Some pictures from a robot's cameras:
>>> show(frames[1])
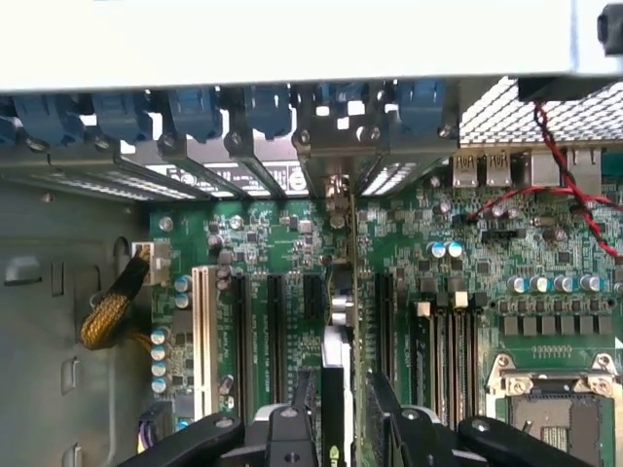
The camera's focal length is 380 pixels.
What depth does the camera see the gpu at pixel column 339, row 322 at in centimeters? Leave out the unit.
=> 16.2
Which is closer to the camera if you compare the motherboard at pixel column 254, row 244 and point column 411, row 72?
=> point column 411, row 72
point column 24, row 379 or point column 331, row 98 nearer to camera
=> point column 331, row 98
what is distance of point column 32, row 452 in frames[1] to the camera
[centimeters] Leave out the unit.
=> 14.3
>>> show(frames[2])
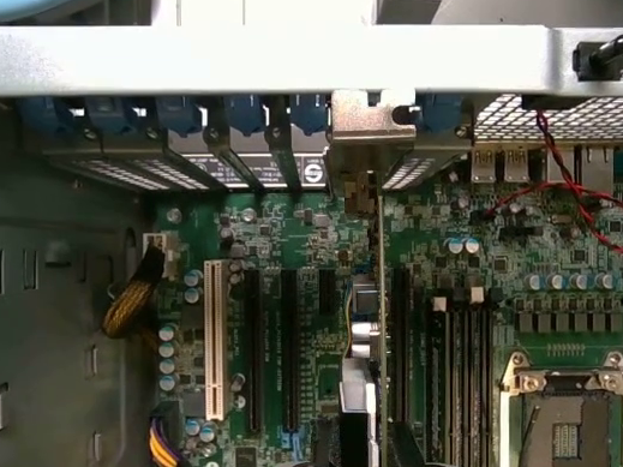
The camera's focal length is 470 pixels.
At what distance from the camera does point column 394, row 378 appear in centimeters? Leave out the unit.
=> 26.1
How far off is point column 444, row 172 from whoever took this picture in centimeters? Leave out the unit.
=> 26.3
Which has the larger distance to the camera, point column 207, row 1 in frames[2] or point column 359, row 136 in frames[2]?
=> point column 207, row 1 in frames[2]
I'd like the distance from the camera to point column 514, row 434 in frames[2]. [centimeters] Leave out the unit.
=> 25.9
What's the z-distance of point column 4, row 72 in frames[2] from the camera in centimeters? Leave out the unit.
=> 11.6
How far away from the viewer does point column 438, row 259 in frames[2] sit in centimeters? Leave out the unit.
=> 26.4
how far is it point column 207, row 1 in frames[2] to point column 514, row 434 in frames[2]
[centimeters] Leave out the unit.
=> 31.1
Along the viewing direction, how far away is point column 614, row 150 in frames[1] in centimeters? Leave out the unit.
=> 19.4
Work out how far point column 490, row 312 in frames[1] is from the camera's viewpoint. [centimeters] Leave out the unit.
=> 21.9
